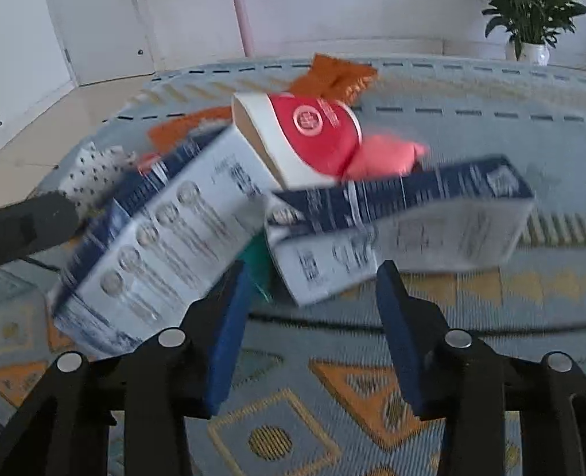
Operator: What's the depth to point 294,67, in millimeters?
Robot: 426 mm.
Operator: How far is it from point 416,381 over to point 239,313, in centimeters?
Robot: 5.6 cm.
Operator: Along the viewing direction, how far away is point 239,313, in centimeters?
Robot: 10.6 cm.
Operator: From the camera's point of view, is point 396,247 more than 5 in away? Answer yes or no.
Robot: Yes.
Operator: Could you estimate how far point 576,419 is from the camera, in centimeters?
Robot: 5.0 cm.
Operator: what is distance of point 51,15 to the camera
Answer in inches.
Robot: 62.3 in.
